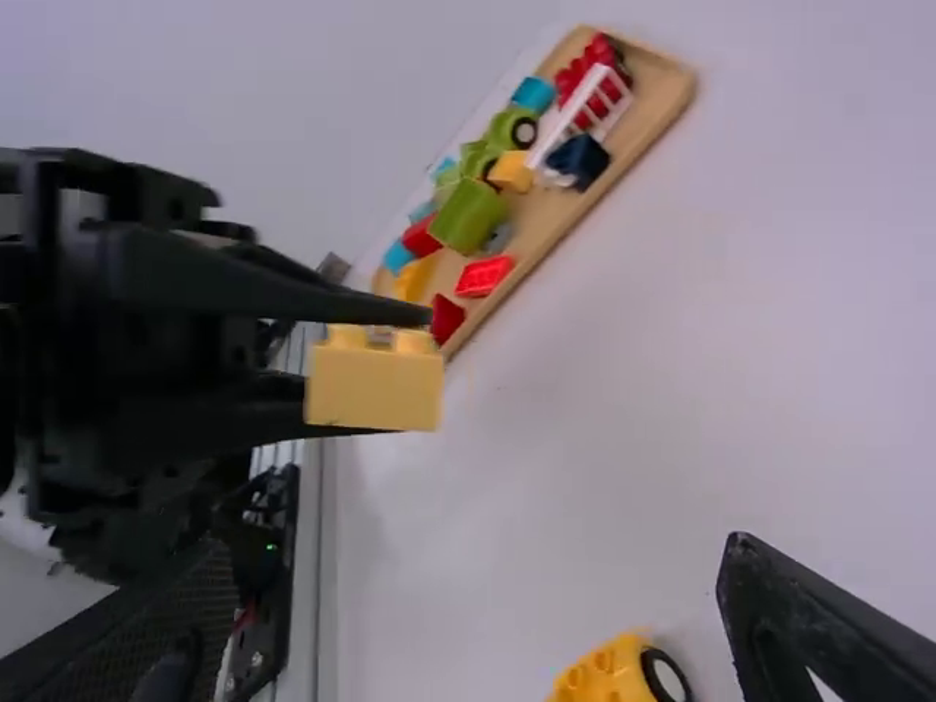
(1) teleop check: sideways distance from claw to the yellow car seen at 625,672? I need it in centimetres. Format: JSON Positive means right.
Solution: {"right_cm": 6.2}
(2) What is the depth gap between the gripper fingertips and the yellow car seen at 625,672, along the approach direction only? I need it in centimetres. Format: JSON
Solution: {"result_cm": 8.2}
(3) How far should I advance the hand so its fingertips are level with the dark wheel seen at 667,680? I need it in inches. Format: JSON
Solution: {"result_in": 3.4}
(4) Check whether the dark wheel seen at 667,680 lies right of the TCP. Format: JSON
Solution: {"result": true}
